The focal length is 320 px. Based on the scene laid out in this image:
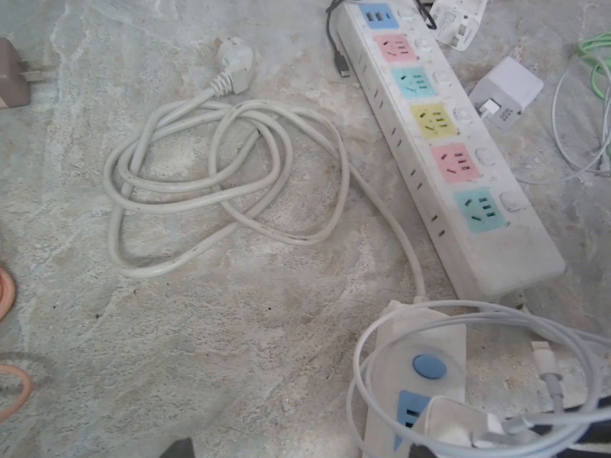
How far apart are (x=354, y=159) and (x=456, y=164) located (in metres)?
0.09

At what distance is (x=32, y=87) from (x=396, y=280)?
329 millimetres

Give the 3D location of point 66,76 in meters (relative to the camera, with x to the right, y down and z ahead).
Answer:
(-0.202, -0.119, 0.285)

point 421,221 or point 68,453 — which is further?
point 421,221

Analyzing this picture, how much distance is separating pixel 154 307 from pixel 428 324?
0.18 meters

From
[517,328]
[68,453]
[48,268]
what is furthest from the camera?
[517,328]

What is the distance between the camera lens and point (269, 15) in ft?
1.21

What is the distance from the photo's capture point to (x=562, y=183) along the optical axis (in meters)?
0.33

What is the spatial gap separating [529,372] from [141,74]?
393 mm

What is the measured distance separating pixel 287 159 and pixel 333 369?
0.16m

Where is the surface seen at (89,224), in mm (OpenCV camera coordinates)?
(-154, -2, 229)

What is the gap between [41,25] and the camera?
1.006 feet

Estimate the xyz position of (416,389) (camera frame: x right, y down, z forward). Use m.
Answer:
(0.067, 0.091, 0.186)

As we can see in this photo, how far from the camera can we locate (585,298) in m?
0.27

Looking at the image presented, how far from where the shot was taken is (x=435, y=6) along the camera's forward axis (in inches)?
14.90

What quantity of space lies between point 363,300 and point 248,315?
8.5 centimetres

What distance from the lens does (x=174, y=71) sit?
1.014ft

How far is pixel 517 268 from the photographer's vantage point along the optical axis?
0.24m

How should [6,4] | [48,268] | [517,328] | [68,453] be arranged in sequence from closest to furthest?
[68,453]
[48,268]
[517,328]
[6,4]

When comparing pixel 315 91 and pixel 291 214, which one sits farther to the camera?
pixel 315 91

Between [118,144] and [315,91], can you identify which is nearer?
[118,144]

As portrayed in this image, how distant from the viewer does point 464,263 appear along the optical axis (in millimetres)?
238

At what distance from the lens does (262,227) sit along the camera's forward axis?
0.742ft
